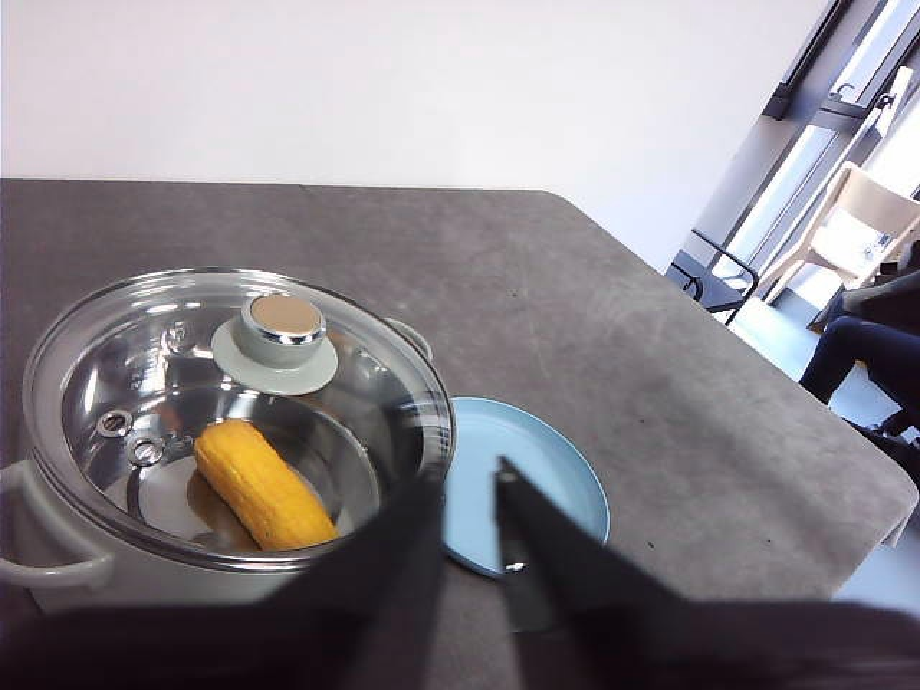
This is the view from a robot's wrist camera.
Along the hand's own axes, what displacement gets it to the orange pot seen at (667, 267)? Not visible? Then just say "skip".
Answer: skip
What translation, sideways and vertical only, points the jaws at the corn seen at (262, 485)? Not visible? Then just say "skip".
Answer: Left 0.127 m and down 0.147 m
